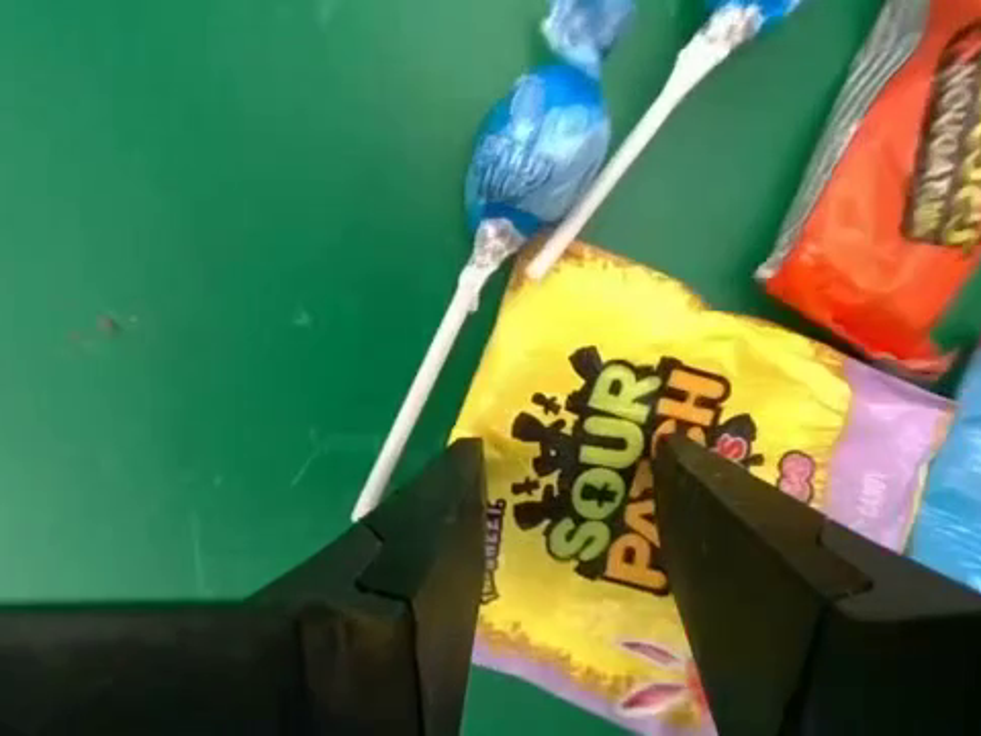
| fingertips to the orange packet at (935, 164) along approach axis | 0.007 meters. |
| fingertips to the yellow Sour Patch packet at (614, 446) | 0.011 meters. |
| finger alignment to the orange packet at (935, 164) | 0.054 meters to the right, 0.050 meters up. |
